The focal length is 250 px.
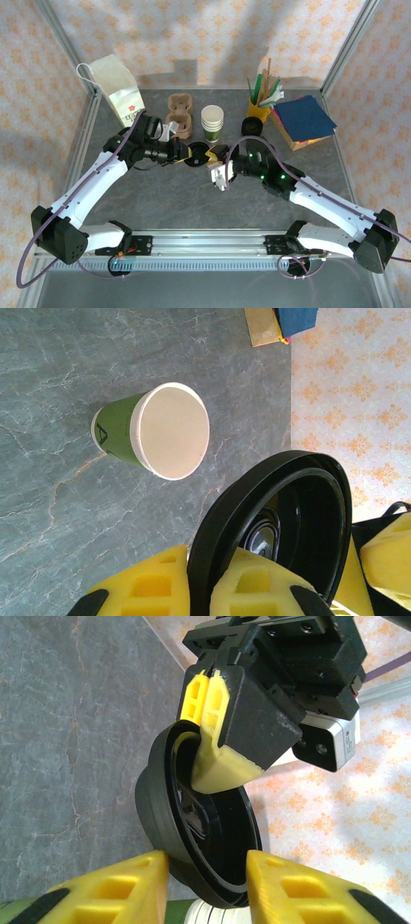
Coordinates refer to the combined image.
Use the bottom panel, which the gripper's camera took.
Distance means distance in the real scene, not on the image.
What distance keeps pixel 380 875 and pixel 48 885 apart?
0.60 meters

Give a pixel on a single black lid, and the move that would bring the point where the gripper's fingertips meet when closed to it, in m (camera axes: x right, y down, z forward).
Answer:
(173, 808), offset (-0.013, -0.021, -0.003)

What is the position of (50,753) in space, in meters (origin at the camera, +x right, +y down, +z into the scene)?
(-0.193, -0.018, 0.306)

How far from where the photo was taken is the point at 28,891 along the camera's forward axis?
255 millimetres

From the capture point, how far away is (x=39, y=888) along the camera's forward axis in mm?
264

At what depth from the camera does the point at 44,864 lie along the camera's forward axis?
274 millimetres

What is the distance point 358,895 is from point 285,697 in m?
0.10

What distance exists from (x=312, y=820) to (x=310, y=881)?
2.103ft

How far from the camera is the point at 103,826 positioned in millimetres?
347

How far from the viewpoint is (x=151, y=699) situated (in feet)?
1.64

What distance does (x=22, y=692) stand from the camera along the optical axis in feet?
0.96

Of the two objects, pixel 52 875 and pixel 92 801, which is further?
pixel 92 801

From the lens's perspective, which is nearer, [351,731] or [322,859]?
[351,731]

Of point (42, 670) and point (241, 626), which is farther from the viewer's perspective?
point (42, 670)

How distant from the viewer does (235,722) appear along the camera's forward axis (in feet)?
0.39

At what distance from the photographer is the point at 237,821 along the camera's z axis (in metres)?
0.16

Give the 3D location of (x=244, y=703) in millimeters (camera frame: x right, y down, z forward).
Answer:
(17, -30, 116)

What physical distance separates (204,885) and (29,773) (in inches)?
10.86
